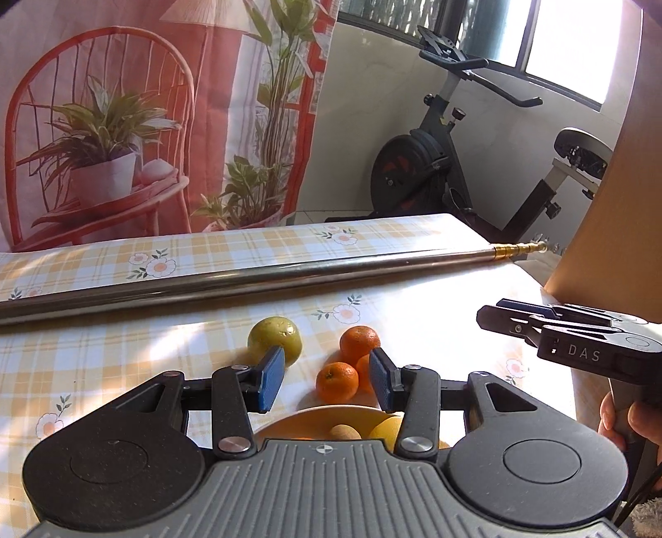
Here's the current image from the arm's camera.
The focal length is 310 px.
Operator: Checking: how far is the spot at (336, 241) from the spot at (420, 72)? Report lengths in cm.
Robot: ~136 centimeters
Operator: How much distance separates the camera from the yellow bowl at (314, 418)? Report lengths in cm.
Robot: ~21 centimeters
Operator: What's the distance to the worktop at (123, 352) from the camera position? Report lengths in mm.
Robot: ~235 millimeters
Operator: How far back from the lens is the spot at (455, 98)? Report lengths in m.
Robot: ~1.13 meters
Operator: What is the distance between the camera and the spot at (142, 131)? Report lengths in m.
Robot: ~0.47 meters
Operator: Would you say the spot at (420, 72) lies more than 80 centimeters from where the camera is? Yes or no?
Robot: Yes
